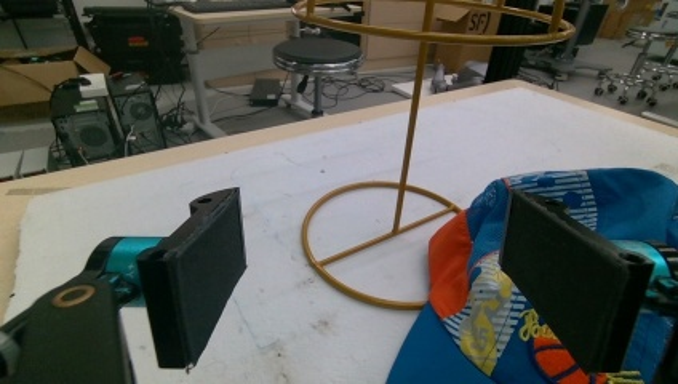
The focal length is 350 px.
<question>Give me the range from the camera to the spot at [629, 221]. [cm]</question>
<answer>19.4cm</answer>
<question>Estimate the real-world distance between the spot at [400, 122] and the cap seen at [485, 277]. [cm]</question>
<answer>35.9cm</answer>
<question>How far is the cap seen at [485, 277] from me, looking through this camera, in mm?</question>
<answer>195mm</answer>
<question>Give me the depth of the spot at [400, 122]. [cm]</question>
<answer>52.0cm</answer>
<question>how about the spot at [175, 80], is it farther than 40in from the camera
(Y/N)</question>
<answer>Y</answer>
